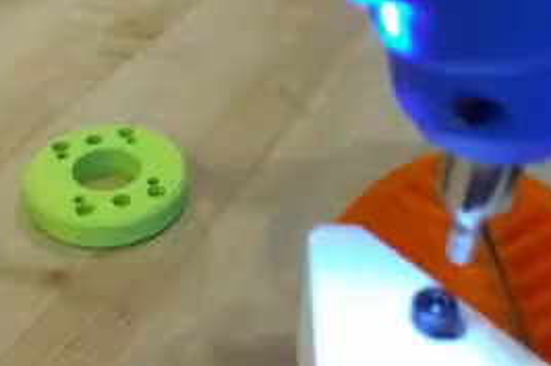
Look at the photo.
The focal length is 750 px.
- Not the length, the width: how wide is the lime-green disc? A rough figure will do. Reply in plain English.
- The width across the lime-green disc works out to 9 centimeters.
- Work out how far the lime-green disc is from the camera's viewpoint. A rough figure will do. Reply in plain English.
- The z-distance from the camera to the lime-green disc is 43 centimeters.
